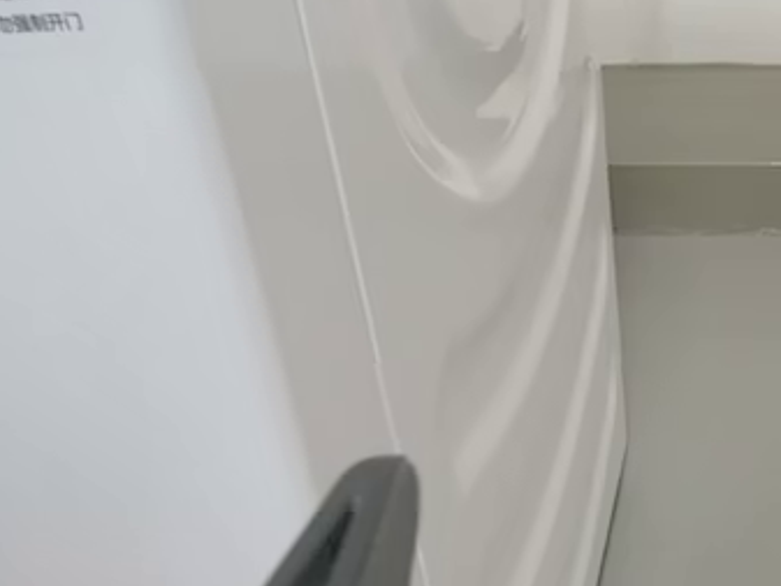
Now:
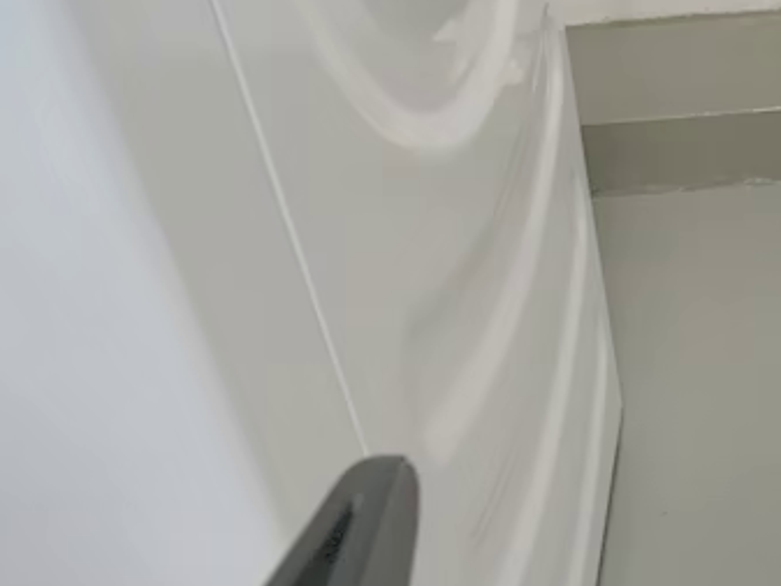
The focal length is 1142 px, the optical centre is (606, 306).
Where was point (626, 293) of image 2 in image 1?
[636, 331]
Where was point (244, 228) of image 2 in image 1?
[320, 269]
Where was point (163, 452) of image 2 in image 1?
[232, 464]
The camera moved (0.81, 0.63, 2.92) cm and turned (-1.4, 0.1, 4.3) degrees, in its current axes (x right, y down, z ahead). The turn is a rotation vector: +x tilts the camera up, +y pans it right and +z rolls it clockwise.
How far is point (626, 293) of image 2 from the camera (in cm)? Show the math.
In image 1: (636, 331)
Lens distortion: small
Corrected for the turn = (636, 331) rotated by (1.4, -0.1, -4.3) degrees = (635, 301)
Parallax in x = 635 - 626 = 9 px, too small to triangulate
Depth by eye ≈ 88.3 cm
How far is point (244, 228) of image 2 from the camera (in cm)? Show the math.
In image 1: (320, 269)
Lens distortion: small
Corrected for the turn = (320, 269) rotated by (1.4, -0.1, -4.3) degrees = (315, 263)
Parallax in x = 315 - 244 = 71 px
Pixels from centre = 315 - 606 = -291 px
Depth = (focal length · move right - pixels from centre · move ahead) / parallax = (1142 · 0.81 - (-291) · 2.92) / 71 = (925.02 - (-849.72)) / 71 = 1774.74 / 71 = 25.0 cm
